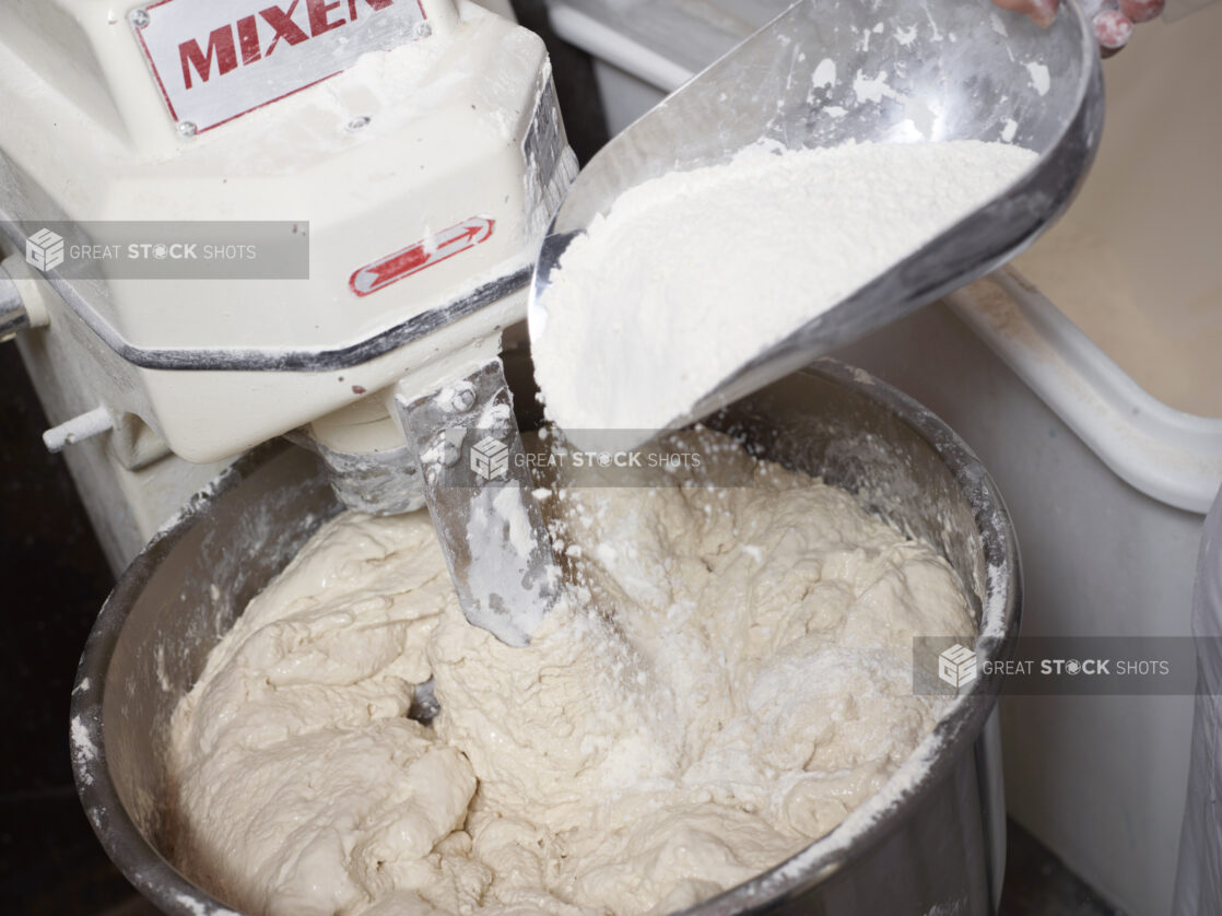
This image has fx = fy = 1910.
<question>How far from the camera would you say the red arrow decal is? Reply in plain English.</question>
<answer>Roughly 952 millimeters from the viewpoint.</answer>
